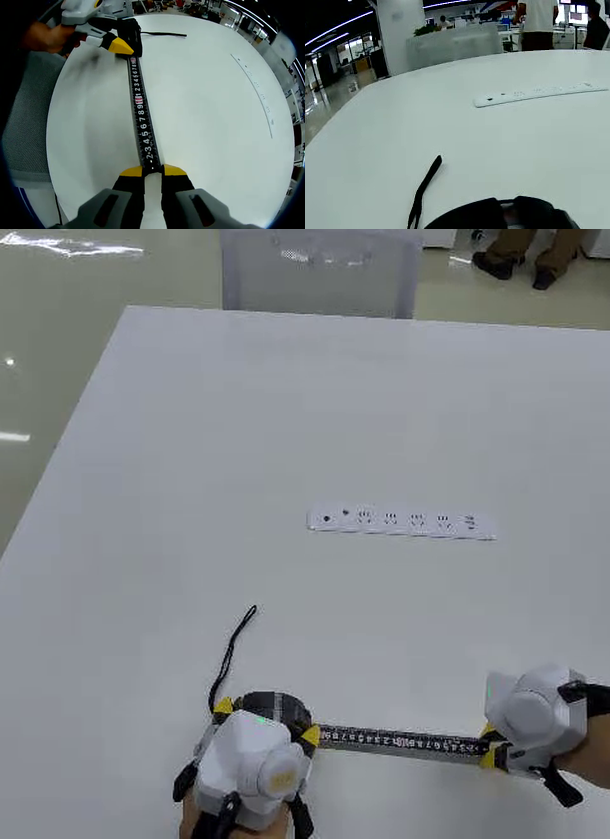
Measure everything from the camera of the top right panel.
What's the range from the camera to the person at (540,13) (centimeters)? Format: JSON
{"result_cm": 227.7}
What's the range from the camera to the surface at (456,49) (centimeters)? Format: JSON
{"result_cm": 98.8}
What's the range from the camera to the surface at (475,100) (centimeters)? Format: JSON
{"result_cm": 42.4}
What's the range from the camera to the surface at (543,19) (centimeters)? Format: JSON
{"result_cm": 229.9}
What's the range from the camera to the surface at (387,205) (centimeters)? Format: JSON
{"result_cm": 20.3}
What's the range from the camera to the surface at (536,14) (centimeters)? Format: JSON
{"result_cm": 229.9}
